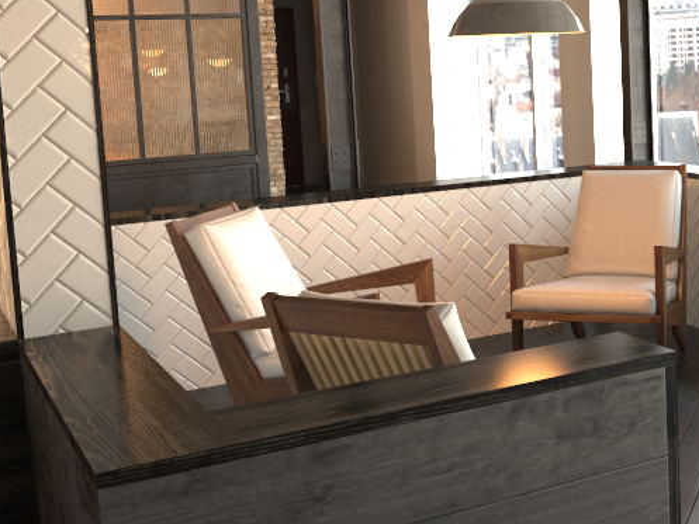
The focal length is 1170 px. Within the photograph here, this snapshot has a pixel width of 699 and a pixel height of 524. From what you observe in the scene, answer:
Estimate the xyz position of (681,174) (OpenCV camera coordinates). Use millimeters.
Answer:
(1602, -417, 5535)

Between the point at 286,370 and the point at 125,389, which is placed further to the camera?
the point at 286,370

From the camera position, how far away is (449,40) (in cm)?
1058

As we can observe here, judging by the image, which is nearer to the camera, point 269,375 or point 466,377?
point 466,377

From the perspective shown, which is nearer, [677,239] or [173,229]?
[173,229]

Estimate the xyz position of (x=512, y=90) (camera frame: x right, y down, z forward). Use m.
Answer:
(1.41, -1.50, 10.19)

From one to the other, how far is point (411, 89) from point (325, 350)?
9010 mm

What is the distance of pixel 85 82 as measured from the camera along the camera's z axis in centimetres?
318

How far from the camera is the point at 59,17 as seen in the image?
314 cm

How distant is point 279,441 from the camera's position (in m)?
2.23

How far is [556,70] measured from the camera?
9.42 meters

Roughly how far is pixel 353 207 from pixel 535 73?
420cm

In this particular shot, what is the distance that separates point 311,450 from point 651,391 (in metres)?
0.75

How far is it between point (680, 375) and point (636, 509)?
9.09 feet

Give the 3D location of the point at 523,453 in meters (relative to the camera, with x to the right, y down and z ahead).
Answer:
(0.36, 0.39, 2.41)

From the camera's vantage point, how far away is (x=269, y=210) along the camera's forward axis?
575cm

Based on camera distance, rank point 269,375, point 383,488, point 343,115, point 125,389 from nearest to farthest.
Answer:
point 383,488, point 125,389, point 269,375, point 343,115

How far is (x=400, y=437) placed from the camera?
2.31m

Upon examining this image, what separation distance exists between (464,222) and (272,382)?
6.03ft

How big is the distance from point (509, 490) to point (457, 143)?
8.51 m

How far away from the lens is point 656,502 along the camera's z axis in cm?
254

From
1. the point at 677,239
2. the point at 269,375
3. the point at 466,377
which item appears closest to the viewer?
the point at 466,377

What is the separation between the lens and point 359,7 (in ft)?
42.7
